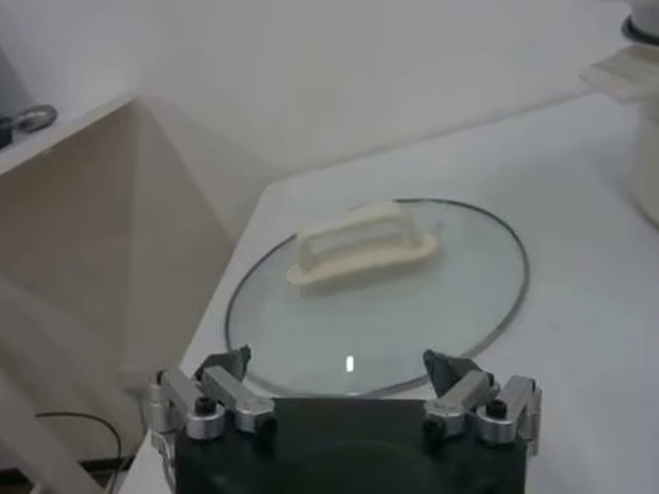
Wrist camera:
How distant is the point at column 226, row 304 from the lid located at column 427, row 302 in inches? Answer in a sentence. That's roughly 8.4 inches.
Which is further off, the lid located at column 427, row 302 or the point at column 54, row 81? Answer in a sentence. The more distant is the point at column 54, row 81.
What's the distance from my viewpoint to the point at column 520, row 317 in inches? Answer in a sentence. I'd estimate 12.6 inches.
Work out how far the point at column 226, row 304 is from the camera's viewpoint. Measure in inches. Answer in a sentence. The point at column 226, row 304 sits about 18.1 inches away.
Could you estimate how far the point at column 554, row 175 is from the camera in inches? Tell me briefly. Maybe 18.4 inches.
